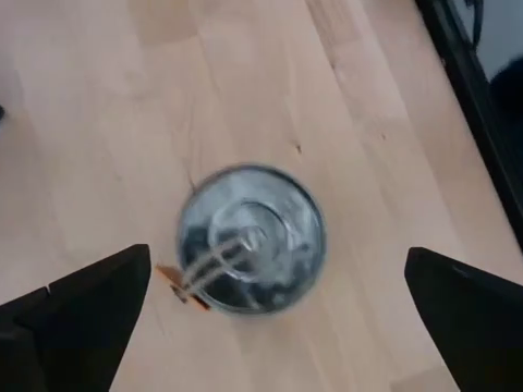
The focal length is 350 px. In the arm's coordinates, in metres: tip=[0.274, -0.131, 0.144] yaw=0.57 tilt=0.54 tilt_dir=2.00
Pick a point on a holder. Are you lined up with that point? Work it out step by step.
Holder: pixel (252, 240)
Where the gripper would land: (254, 263)
Error right in the image ≈ -0.001 m
Error up in the image ≈ 0.011 m
Image right, in the arm's axes = (cos(yaw), sin(yaw)) = (cos(0.57), sin(0.57)) = (0.842, 0.540)
Image up, in the arm's axes = (-sin(yaw), cos(yaw)) = (-0.540, 0.842)
Move = error right · image right + error up · image up = -0.001 · (0.842, 0.540) + 0.011 · (-0.540, 0.842) = (-0.007, 0.009) m
Target = tip + move = (0.274, -0.131) + (-0.007, 0.009) = (0.267, -0.122) m
Length of the move = √((-0.007)² + 0.009²) = 0.011 m
Lined up (within 0.02 m)? 0.011 < 0.02, so yes
